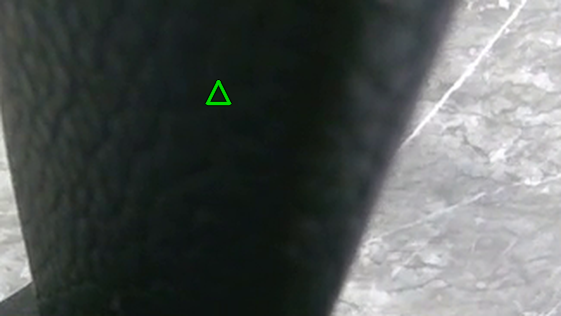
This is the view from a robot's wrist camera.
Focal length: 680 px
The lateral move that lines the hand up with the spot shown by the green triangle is 0.8 centimeters right.
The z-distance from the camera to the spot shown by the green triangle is 5.6 centimeters.
